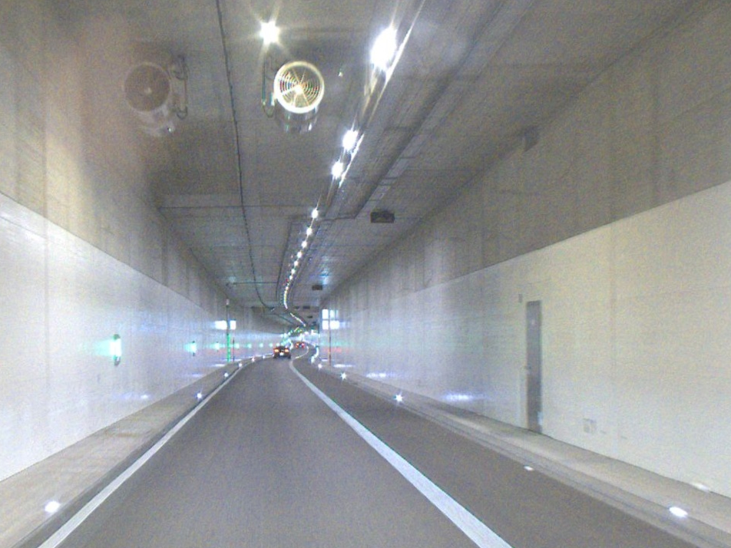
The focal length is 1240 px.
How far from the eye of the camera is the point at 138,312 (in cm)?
2779

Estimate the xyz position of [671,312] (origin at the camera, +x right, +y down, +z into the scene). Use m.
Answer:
(3.50, 0.43, 14.40)

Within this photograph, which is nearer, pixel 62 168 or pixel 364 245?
pixel 62 168

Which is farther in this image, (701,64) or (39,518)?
(701,64)

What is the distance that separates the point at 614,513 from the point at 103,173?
42.7 ft

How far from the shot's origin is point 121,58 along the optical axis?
2000cm

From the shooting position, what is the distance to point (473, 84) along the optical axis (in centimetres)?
1713

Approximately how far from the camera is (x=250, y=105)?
2450 centimetres

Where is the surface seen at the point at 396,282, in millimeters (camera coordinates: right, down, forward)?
(1100, 279, 44029)

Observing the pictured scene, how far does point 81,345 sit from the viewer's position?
19058mm

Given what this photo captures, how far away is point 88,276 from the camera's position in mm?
19789

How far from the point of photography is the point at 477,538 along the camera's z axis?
33.1ft

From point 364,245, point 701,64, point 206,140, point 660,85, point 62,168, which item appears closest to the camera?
point 701,64

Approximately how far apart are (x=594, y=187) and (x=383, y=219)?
16.8 metres

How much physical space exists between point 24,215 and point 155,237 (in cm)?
1756

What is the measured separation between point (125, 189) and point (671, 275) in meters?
14.0

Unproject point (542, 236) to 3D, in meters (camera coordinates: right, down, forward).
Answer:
(2.97, -0.59, 21.10)

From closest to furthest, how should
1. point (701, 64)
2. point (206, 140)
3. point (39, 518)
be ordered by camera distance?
point (39, 518)
point (701, 64)
point (206, 140)

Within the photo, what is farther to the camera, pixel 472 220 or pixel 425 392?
pixel 425 392

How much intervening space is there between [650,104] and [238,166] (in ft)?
52.6

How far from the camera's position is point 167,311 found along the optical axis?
36.0 metres

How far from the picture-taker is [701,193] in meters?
13.5

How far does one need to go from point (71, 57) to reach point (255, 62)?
3338 mm
